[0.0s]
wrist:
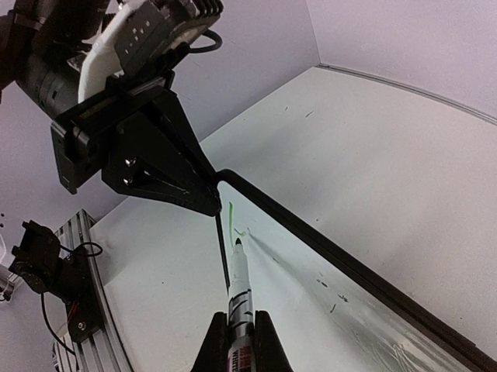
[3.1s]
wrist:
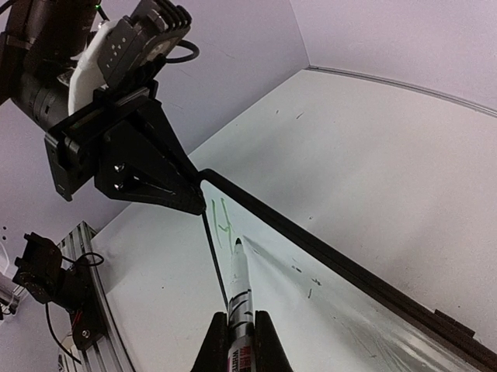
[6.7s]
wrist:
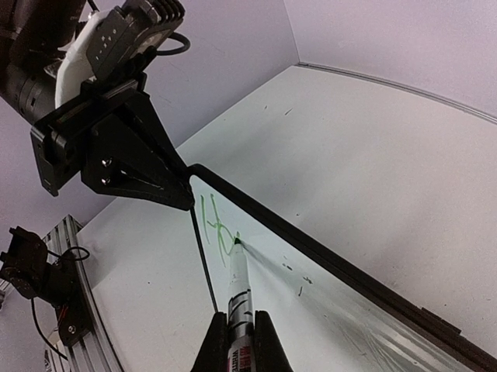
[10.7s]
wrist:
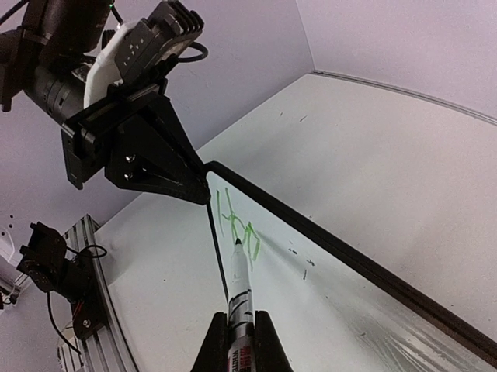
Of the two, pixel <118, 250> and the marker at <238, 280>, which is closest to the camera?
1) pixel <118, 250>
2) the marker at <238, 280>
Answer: 2
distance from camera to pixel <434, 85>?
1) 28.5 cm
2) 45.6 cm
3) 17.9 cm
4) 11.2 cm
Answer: 2
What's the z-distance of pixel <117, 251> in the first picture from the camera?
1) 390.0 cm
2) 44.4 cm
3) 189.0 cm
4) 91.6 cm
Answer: 2
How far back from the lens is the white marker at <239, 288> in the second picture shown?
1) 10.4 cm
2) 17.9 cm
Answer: 1
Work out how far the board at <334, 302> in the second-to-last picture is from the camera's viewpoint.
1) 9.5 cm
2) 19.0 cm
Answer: 1
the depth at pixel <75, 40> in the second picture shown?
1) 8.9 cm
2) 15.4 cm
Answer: 2
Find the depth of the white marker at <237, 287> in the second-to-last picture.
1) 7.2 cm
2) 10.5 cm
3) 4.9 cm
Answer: 2
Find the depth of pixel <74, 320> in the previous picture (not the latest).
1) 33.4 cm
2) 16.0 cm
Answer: 1
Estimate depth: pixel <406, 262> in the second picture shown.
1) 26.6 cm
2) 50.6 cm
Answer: 1
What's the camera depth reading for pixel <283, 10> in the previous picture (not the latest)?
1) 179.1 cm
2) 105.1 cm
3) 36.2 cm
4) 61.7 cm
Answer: 4
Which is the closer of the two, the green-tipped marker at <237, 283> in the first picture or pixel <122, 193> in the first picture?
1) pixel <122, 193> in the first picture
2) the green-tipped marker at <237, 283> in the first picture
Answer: 2
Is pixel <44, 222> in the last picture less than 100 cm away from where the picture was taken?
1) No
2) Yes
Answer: 2
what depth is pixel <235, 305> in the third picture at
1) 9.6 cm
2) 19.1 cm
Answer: 1
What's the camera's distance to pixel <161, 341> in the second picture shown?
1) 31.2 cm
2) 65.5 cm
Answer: 1
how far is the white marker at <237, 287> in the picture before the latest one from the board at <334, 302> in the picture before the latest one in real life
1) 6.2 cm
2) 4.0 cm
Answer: 2
